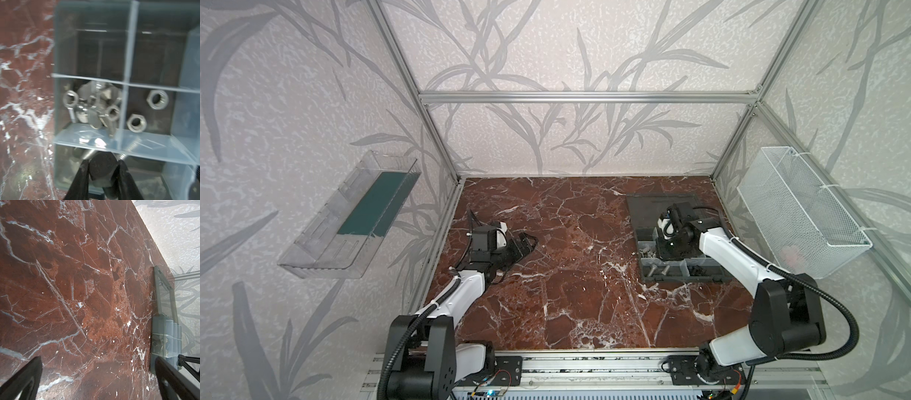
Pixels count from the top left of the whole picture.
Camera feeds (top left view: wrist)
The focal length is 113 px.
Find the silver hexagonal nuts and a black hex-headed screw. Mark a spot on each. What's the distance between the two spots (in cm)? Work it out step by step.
Silver hexagonal nuts: at (157, 100), depth ≈ 15.0 cm
Black hex-headed screw: at (102, 173), depth ≈ 8.1 cm
Difference in the image plane ≈ 8.9 cm
Depth difference = 15.0 − 8.1 = 6.9 cm
Total distance = √(difference in the image plane² + depth difference²) = √(8.9² + 6.9²) = 11.3 cm
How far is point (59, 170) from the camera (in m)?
0.150
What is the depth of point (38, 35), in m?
0.163
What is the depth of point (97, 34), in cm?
14.9
